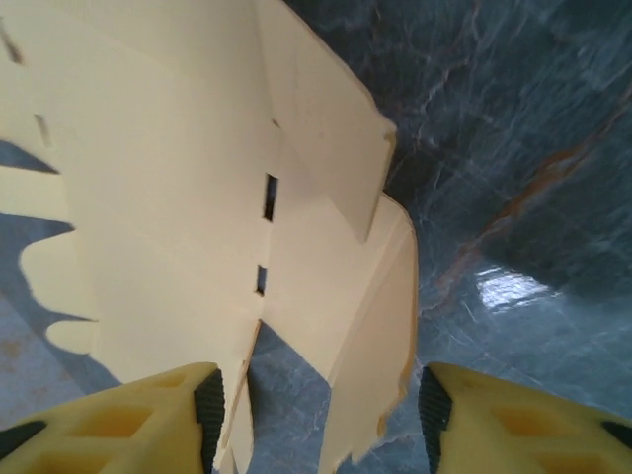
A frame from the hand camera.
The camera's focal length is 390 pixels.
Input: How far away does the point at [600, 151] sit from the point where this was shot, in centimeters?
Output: Roughly 7.9 centimeters.
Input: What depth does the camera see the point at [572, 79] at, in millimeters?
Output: The camera is 76 millimeters from the point at [572, 79].
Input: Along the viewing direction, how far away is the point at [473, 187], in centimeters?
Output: Looks like 9.7 centimeters.
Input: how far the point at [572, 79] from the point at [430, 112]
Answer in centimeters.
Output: I get 3.0 centimeters.
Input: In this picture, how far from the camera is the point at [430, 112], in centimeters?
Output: Somewhere near 9.4 centimeters.
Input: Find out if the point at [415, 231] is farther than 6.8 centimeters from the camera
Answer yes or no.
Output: yes
